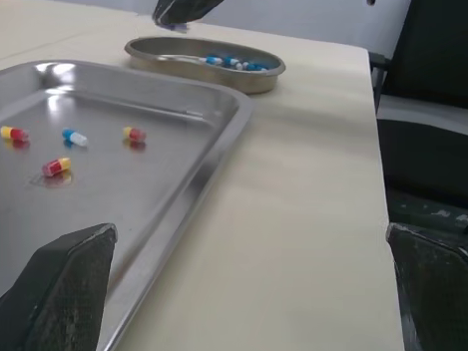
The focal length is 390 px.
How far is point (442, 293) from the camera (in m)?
0.08
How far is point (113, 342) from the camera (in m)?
0.12
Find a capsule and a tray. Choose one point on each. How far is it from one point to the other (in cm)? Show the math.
Capsule: pixel (62, 164), depth ≈ 24.4 cm
Tray: pixel (137, 193), depth ≈ 23.5 cm
Gap across the image ≈ 5.2 cm
Depth gap = 24.4 - 23.5 = 0.9 cm
Distance = √(gap across the image² + depth gap²) = √(5.2² + 0.9²) = 5.3 cm
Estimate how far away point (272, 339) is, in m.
0.16
